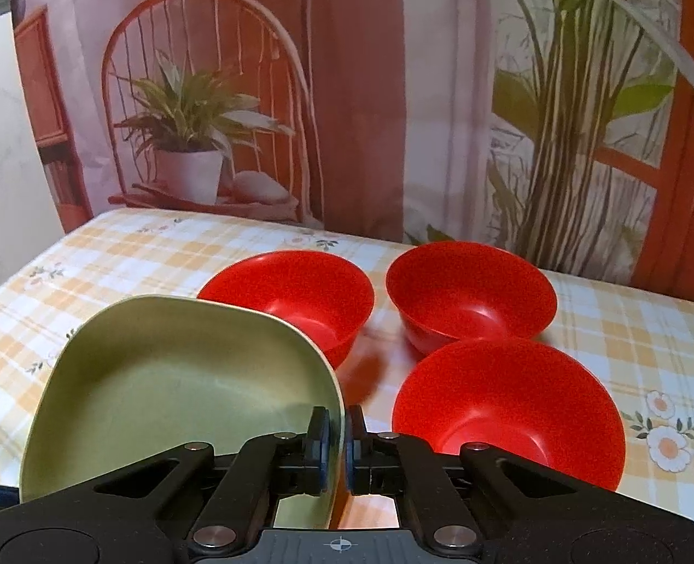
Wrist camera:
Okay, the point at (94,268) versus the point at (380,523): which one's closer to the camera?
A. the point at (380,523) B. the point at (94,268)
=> A
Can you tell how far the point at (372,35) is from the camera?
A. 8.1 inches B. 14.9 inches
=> B
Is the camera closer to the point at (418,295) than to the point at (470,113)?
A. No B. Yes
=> B
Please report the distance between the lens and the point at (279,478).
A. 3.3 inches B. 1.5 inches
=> A
